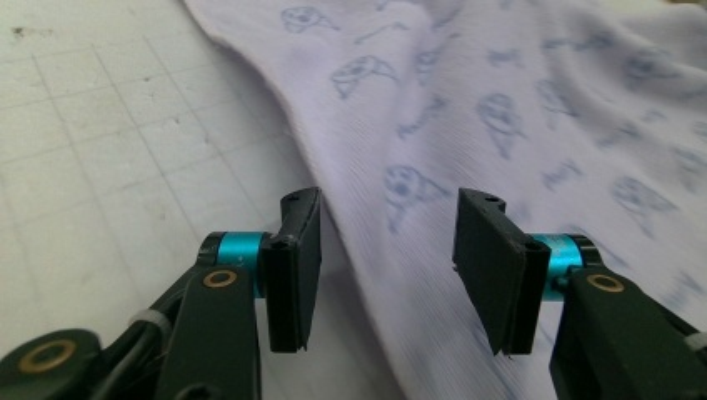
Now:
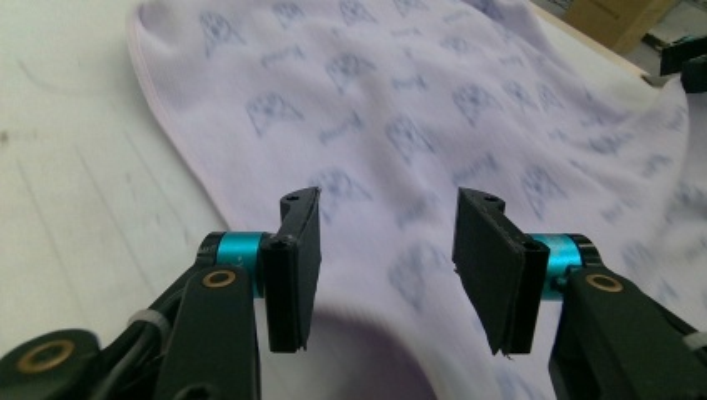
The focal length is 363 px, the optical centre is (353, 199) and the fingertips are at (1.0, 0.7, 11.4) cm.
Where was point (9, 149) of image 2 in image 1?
[23, 41]
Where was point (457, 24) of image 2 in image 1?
out of view
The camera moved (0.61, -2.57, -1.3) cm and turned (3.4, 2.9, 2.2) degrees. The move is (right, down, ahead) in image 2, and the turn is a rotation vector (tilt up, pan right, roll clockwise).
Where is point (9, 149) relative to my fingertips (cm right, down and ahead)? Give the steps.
Same point in image 1: (23, 41)
Lens distortion: small
Corrected for the turn = (23, 41) rotated by (-3.4, -2.9, -2.2) degrees = (-10, 72)
Parallax in y = 72 - 149 = -77 px
Pixels from centre = 72 - 199 = -127 px
Depth = (focal length * move down - pixels from centre * move ahead) / parallax = (363 * (-2.57) - (-127) * (-1.3)) / (-77) = (-932.91 - 165.1) / (-77) = -1098.01 / (-77) = 14.3 cm
Right of the camera ≈ -13.7 cm
Down from the camera ≈ -2.0 cm
From the fingertips = (right, down, depth) - fingertips = (-13.7, -2.0, 14.3) - (1.0, 0.7, 11.4) = (-14.7, -2.7, 2.9) cm
If I closed now, would that point be between the fingertips? no
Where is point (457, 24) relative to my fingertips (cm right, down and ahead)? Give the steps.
Same point in image 1: out of view, so can't triangulate
Depth by eye ≈ 29.7 cm
Right of the camera ≈ 8.6 cm
Down from the camera ≈ -14.5 cm
From the fingertips = (right, down, depth) - fingertips = (8.6, -14.5, 29.7) - (1.0, 0.7, 11.4) = (7.6, -15.2, 18.3) cm
If I closed now, would that point be between the fingertips? no
